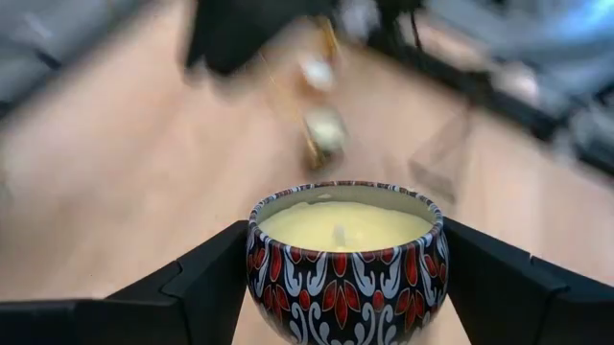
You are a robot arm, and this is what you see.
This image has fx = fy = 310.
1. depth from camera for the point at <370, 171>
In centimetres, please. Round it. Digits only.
47
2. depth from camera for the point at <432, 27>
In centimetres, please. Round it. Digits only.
67
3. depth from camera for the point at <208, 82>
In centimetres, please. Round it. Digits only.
47
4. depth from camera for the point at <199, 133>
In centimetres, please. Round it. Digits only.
43
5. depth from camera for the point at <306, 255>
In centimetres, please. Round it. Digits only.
7
